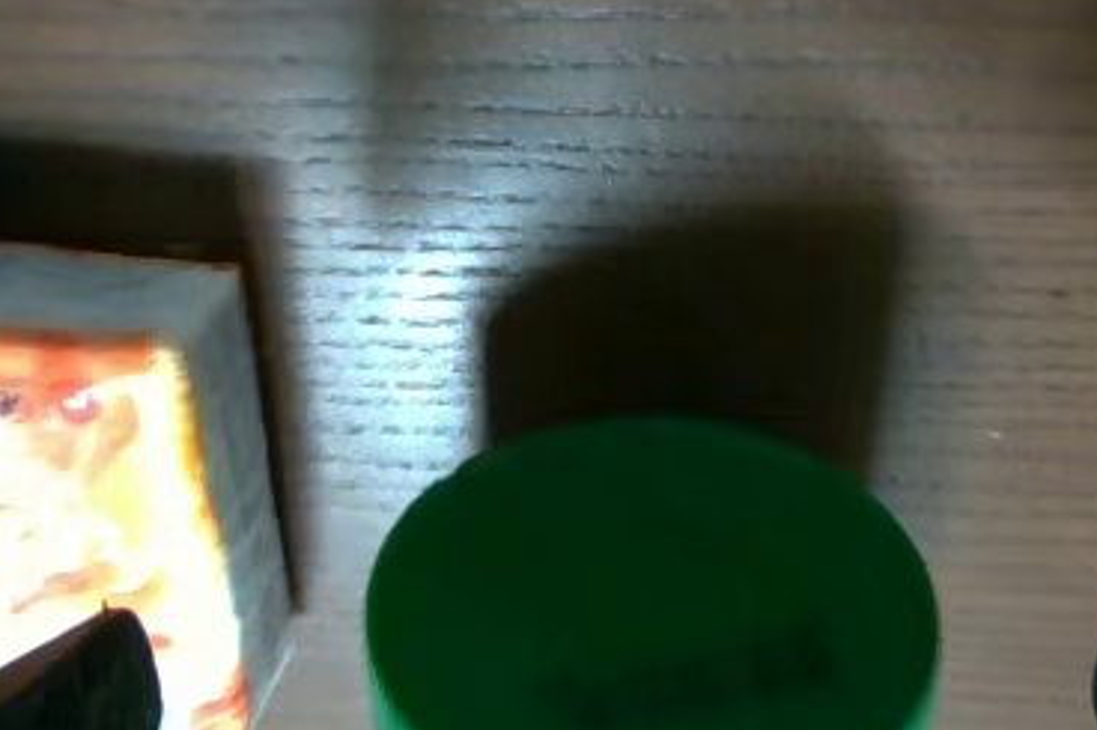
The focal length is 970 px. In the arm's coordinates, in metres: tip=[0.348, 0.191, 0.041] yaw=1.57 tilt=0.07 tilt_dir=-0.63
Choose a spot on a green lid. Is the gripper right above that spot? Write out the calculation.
Green lid: at (654, 594)
Going straight down, the gripper lands at: (607, 673)
Gap right in the image ≈ 0.004 m
Gap up in the image ≈ -0.002 m
Image right, in the arm's axes = (cos(yaw), sin(yaw)) = (cos(1.57), sin(1.57)) = (0.001, 1.000)
Image up, in the arm's axes = (-sin(yaw), cos(yaw)) = (-1.000, 0.001)
Move = gap right × image right + gap up × image up = 0.004 × (0.001, 1.000) + (-0.002) × (-1.000, 0.001) = (0.002, 0.004) m
Goal = tip + move = (0.348, 0.191) + (0.002, 0.004) = (0.350, 0.195) m
Distance to move = √(0.002² + 0.004²) = 0.004 m
Lined up (within 0.02 m)? 0.004 < 0.02, so yes
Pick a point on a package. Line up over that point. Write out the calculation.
Package: at (31, 370)
Going straight down, the gripper lands at: (607, 673)
Gap right in the image ≈ -0.068 m
Gap up in the image ≈ 0.020 m
Image right, in the arm's axes = (cos(yaw), sin(yaw)) = (cos(1.57), sin(1.57)) = (0.001, 1.000)
Image up, in the arm's axes = (-sin(yaw), cos(yaw)) = (-1.000, 0.001)
Move = gap right × image right + gap up × image up = -0.068 × (0.001, 1.000) + 0.020 × (-1.000, 0.001) = (-0.020, -0.068) m
Goal = tip + move = (0.348, 0.191) + (-0.020, -0.068) = (0.328, 0.123) m
Distance to move = √((-0.020)² + (-0.068)²) = 0.071 m
Lined up before moving (within 0.02 m)? 0.071 ≥ 0.02, so no
